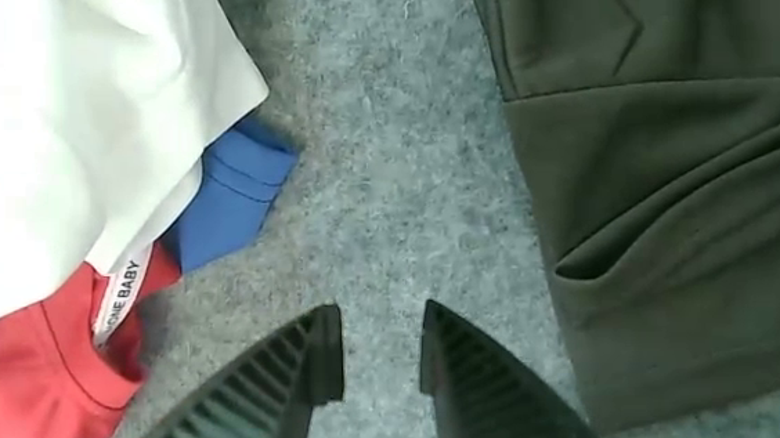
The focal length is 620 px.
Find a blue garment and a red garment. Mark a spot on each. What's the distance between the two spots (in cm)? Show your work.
Blue garment: at (235, 199), depth: about 19.6 cm
Red garment: at (8, 426), depth: about 19.8 cm
Gap in the image plane: about 10.1 cm
Depth gap = 19.8 - 19.6 = 0.2 cm
Distance = sqrt(gap in the image plane^2 + depth gap^2) = sqrt(10.1^2 + 0.2^2) = 10.1 cm
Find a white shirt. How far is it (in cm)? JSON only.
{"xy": [50, 67], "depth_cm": 13.7}
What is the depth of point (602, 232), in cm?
19.2
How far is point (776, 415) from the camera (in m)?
0.202
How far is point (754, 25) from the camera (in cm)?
18.2
